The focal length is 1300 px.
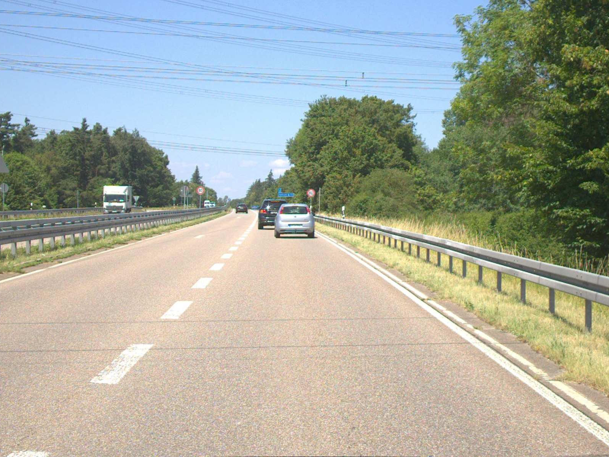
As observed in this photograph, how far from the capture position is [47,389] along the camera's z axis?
10.5m

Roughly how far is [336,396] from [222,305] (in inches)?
350

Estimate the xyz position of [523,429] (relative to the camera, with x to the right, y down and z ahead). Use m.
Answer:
(1.47, 1.34, 8.75)

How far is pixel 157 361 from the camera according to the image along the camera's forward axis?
40.5ft

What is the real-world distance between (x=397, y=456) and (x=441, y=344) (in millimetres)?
6175

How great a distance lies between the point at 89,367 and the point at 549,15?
21.2 m

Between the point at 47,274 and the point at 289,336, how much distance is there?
1272cm

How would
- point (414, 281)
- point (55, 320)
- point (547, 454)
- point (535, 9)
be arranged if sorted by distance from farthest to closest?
point (535, 9)
point (414, 281)
point (55, 320)
point (547, 454)

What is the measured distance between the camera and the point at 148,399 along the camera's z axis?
32.9 ft

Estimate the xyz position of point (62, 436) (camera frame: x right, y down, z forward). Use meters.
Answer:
(-1.57, 1.33, 8.44)

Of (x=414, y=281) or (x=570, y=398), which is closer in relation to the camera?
(x=570, y=398)

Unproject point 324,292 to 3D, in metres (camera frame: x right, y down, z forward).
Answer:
(0.33, 1.06, 21.70)

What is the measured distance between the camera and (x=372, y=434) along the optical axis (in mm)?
8585

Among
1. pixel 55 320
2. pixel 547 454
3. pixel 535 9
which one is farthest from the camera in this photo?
pixel 535 9

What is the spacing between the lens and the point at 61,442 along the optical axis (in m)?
8.25

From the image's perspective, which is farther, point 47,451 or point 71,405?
point 71,405

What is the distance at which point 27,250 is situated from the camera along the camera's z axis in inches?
1336

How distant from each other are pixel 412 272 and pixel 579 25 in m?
6.14

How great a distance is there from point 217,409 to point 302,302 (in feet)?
32.1

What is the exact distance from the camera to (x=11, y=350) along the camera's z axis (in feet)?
43.3

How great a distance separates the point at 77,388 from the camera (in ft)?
34.7

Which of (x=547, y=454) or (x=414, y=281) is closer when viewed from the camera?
(x=547, y=454)

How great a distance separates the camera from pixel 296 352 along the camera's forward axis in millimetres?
13148
